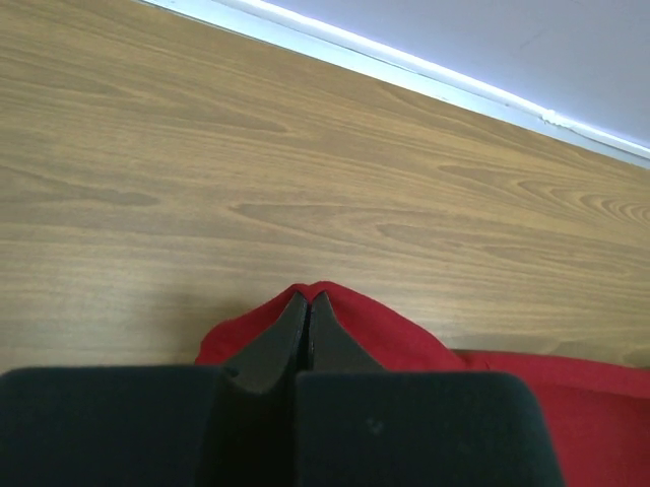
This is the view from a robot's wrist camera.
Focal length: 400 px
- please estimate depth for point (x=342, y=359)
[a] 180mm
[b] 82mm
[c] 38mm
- b
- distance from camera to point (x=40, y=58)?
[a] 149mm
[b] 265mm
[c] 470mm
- b
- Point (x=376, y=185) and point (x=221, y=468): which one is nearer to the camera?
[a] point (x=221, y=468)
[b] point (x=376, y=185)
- a
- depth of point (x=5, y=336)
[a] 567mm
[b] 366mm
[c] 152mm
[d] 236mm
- d
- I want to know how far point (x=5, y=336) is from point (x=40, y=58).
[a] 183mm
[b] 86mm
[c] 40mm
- a
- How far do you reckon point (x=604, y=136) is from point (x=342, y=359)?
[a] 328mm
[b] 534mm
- b
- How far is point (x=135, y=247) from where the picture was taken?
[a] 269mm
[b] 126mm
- a
